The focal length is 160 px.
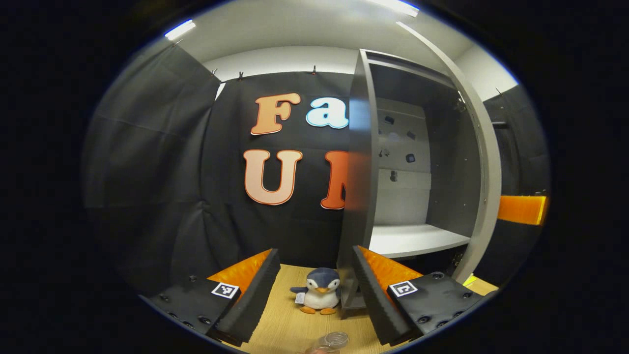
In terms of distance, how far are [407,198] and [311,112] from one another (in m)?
0.660

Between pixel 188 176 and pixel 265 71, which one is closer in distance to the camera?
pixel 188 176

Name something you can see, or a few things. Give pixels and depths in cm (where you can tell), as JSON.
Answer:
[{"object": "bench", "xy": [285, 324]}, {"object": "cabinet", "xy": [417, 172], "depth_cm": 51.4}]

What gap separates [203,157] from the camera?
724 mm

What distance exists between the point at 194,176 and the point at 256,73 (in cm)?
93.9

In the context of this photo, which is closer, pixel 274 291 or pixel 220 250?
pixel 274 291

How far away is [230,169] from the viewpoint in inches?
30.74

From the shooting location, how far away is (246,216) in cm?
73.1

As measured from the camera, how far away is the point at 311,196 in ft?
2.300

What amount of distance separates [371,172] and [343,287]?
0.360m

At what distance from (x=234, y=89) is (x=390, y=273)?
122.4 centimetres

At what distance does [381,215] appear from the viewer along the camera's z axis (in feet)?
1.678

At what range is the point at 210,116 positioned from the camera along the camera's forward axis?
0.764m

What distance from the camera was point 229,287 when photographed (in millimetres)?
64

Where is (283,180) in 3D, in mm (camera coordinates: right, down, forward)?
(-138, 3, 721)

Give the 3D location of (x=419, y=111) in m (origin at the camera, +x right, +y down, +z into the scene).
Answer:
(0.472, -0.344, 0.516)

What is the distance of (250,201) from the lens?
0.734 metres

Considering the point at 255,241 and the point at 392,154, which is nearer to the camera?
the point at 392,154
